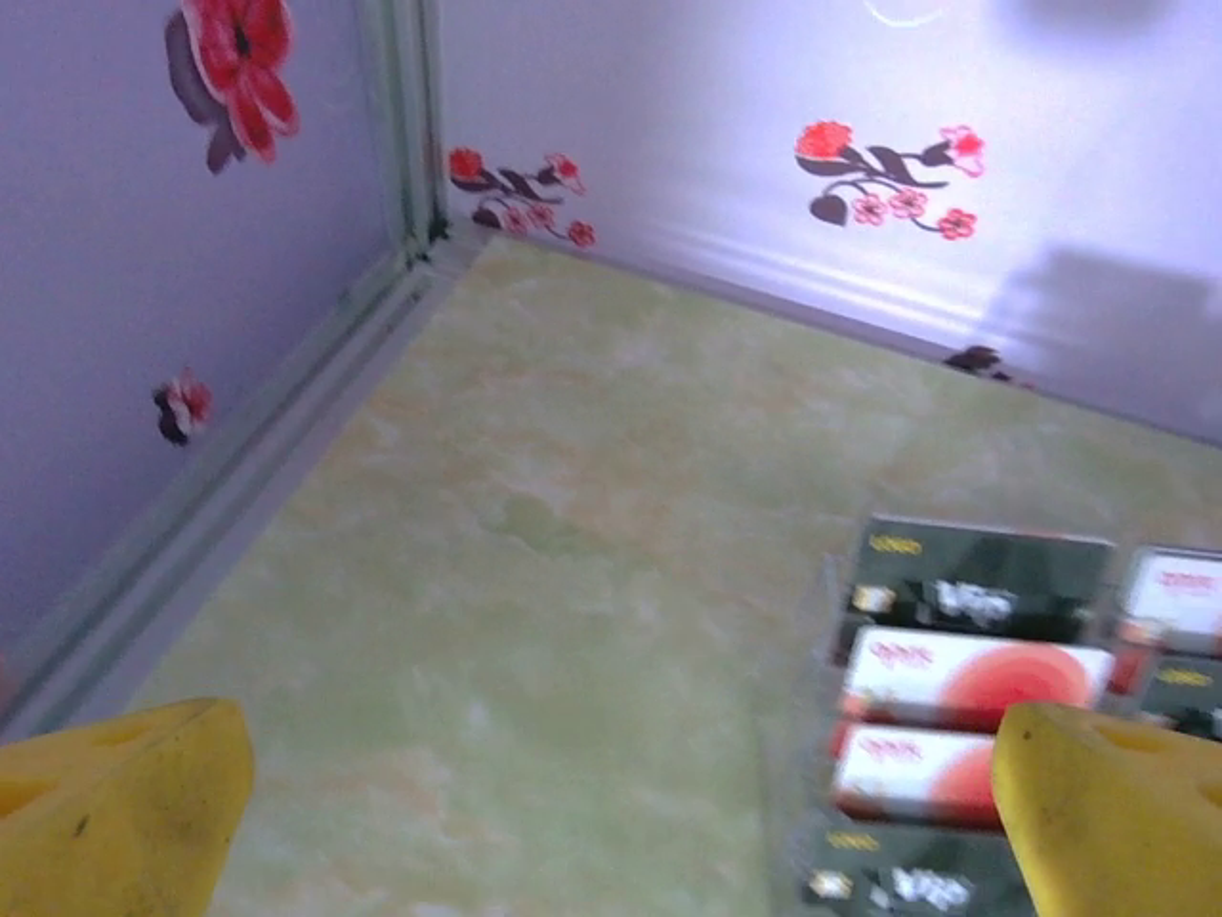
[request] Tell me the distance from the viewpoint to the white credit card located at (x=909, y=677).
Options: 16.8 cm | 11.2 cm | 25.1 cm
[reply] 25.1 cm
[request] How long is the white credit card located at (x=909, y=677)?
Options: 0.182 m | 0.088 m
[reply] 0.088 m
